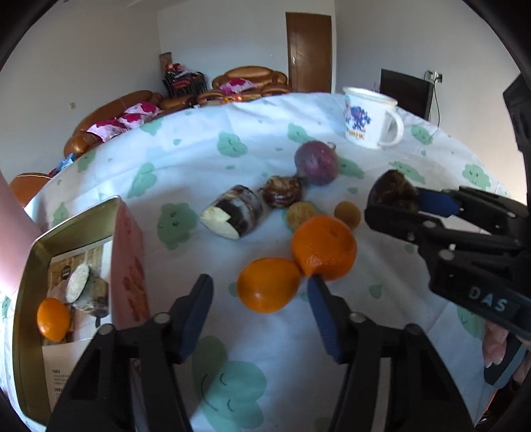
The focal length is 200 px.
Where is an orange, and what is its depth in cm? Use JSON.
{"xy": [269, 284], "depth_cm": 11.3}
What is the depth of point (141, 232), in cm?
18.3
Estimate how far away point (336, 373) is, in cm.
9.4
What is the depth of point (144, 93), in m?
2.412
